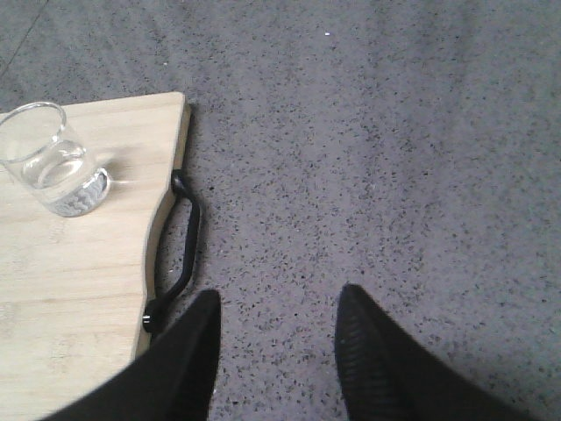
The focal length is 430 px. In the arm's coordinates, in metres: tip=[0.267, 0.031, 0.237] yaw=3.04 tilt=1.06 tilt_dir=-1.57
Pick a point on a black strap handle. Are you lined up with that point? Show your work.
Black strap handle: at (154, 316)
Where the gripper would land, going straight down: (332, 419)
Error right in the picture ≈ -0.090 m
Error up in the picture ≈ 0.052 m
Picture right, in the arm's axes = (cos(yaw), sin(yaw)) = (cos(3.04), sin(3.04)) = (-0.995, 0.101)
Picture up, in the arm's axes = (-sin(yaw), cos(yaw)) = (-0.101, -0.995)
Move = error right × picture right + error up × picture up = -0.090 × (-0.995, 0.101) + 0.052 × (-0.101, -0.995) = (0.084, -0.061) m
Target = tip + move = (0.267, 0.031) + (0.084, -0.061) = (0.351, -0.030) m
Length of the move = √(0.084² + (-0.061)²) = 0.104 m
Lined up (within 0.02 m)? 0.104 ≥ 0.02, so no
